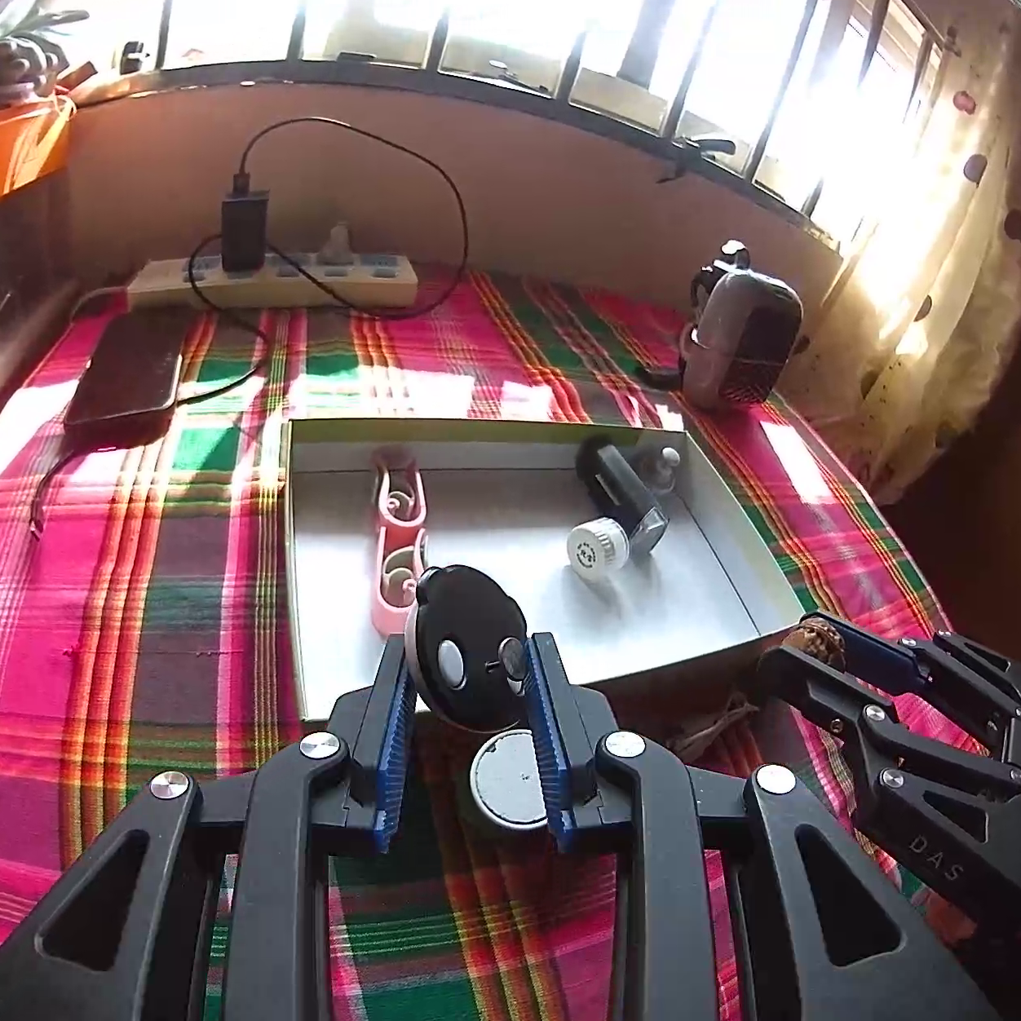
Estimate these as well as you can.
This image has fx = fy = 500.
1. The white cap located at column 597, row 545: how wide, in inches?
1.2
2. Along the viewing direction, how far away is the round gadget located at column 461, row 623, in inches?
4.5
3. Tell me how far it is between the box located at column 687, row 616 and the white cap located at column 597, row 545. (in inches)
2.7
